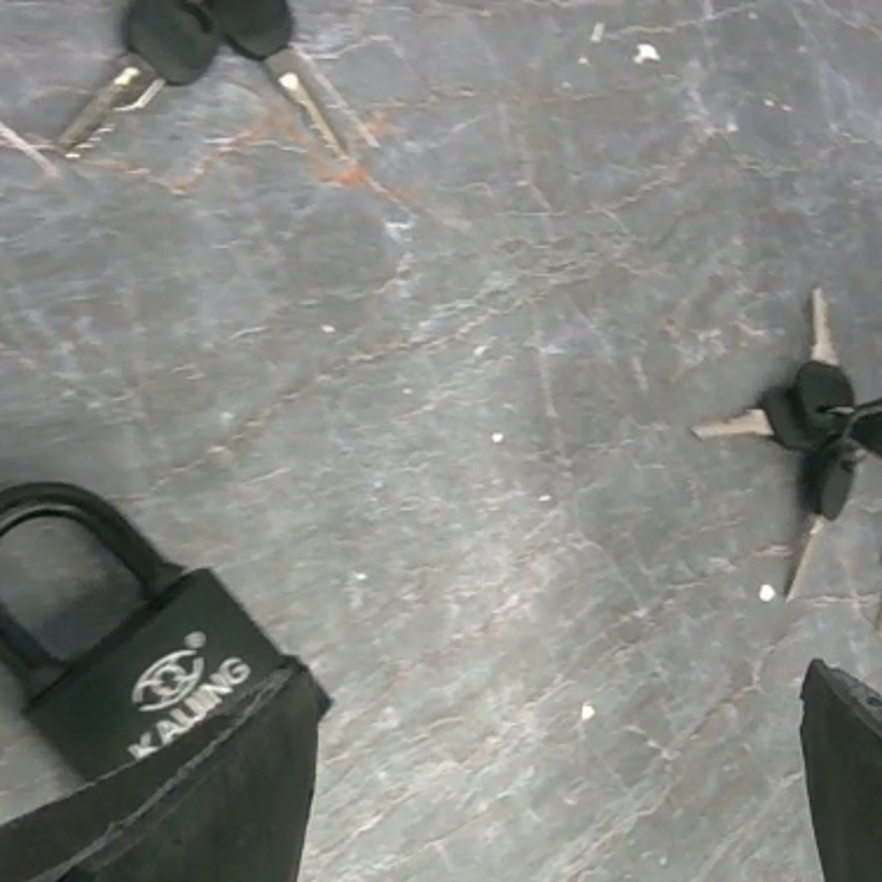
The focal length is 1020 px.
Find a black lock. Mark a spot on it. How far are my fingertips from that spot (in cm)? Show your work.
Where the fingertips would meet: at (561, 691), depth ~ 14.9 cm
Black lock: at (122, 700), depth ~ 22.8 cm
Forward = object depth - fingertip depth = 22.8 - 14.9 = 7.9 cm
Right of the fingertips ~ -10.0 cm
Down from the fingertips ~ 1.2 cm
Total distance = sqrt(forward**2 + right**2 + down**2) = sqrt(7.9**2 + (-10.0)**2 + 1.2**2) = 12.8 cm
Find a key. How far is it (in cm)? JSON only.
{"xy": [176, 59], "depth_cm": 25.5}
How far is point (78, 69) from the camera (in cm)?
24.4
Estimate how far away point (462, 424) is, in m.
0.312
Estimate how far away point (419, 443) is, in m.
0.303
